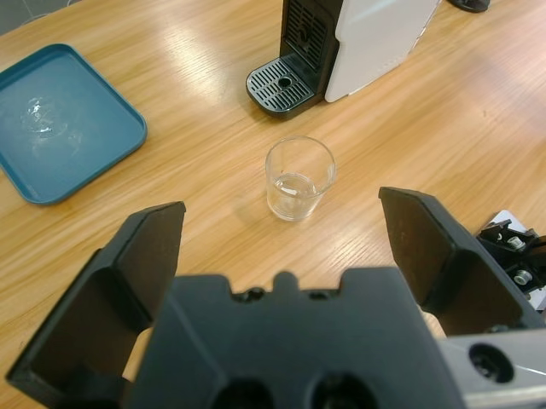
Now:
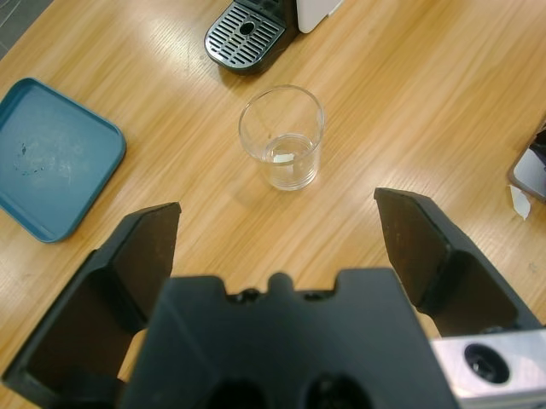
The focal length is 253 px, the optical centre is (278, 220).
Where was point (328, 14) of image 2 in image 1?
[348, 94]
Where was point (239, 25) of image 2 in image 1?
[279, 77]
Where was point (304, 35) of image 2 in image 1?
[327, 103]
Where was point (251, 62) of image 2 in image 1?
[281, 109]
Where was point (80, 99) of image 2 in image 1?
[113, 82]
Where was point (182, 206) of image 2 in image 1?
[186, 206]
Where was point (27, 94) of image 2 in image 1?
[59, 58]
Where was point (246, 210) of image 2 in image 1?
[243, 227]
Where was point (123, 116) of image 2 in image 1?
[151, 111]
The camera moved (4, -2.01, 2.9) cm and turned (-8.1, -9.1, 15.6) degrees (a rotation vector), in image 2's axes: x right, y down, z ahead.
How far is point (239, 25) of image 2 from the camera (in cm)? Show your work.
In image 1: (279, 77)
Lens distortion: small
With the camera's turn undone = (279, 77) rotated by (8.1, 9.1, -15.6) degrees = (273, 26)
Disparity in x = 273 - 239 = 34 px
Pixels from centre = 273 - 278 = -5 px
Depth = (focal length * move right - pixels from centre * move ahead) / disparity = (253 * 4 - (-5) * 2.9) / 34 = (1012 - (-14.5)) / 34 = 1026.5 / 34 = 30.2 cm
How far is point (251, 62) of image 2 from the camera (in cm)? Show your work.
In image 1: (281, 109)
Lens distortion: small
With the camera's turn undone = (281, 109) rotated by (8.1, 9.1, -15.6) degrees = (285, 61)
Disparity in x = 285 - 251 = 34 px
Pixels from centre = 285 - 278 = 7 px
Depth = (focal length * move right - pixels from centre * move ahead) / disparity = (253 * 4 - 7 * 2.9) / 34 = (1012 - 20.3) / 34 = 991.7 / 34 = 29.2 cm
